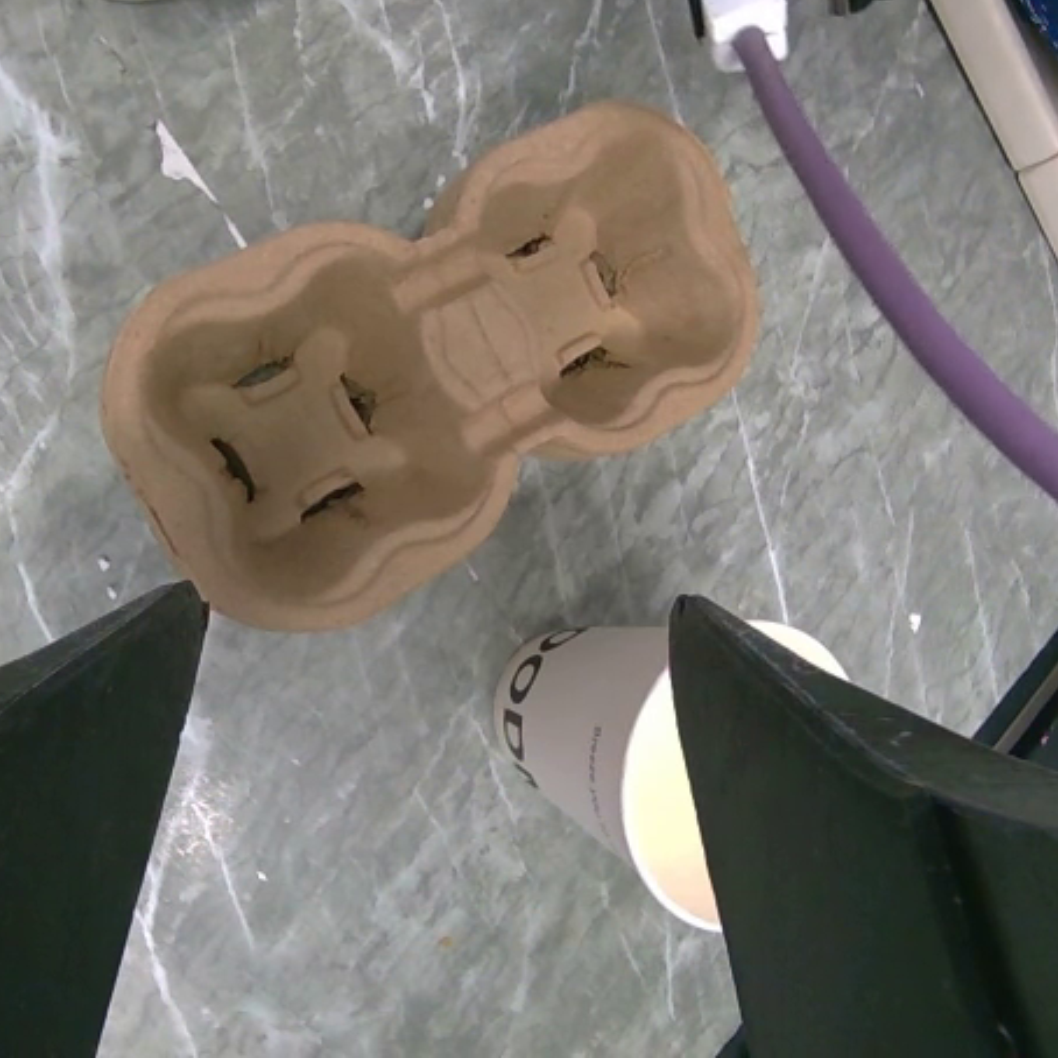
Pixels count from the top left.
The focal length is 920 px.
The width across the brown two-cup tray works out to 9 centimeters.
The distance between the lens and the brown two-cup tray is 30 centimeters.
Measured point to point, the cup at pixel <588, 721> and the brown two-cup tray at pixel <327, 395> are 13 centimeters apart.
